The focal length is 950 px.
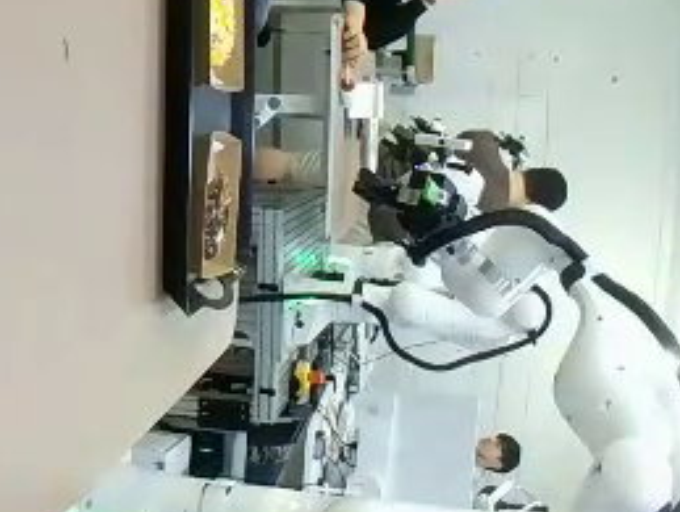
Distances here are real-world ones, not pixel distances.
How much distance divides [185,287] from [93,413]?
0.191 m

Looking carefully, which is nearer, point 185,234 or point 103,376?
point 103,376

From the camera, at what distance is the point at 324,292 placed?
8.926 ft

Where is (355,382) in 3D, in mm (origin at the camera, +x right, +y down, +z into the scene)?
(60, 432, 3257)

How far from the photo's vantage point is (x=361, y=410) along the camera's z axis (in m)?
2.872

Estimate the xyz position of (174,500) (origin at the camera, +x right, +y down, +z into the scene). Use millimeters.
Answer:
(-194, 296, 1108)

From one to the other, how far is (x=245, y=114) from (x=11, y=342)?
57.1 centimetres

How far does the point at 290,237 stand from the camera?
2.687m

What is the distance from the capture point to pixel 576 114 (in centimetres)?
502.6

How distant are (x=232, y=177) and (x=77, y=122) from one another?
349mm

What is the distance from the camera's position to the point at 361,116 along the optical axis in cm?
287.7

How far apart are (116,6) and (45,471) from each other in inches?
14.53

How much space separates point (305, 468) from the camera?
2682mm

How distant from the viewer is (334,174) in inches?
106.08

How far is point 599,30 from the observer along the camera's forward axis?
490.4cm

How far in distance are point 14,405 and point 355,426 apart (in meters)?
2.304

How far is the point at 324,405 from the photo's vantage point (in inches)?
114.42

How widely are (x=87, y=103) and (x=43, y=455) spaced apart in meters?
0.263

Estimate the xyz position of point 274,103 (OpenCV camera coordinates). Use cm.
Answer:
(-17.8, -42.8, 264.3)
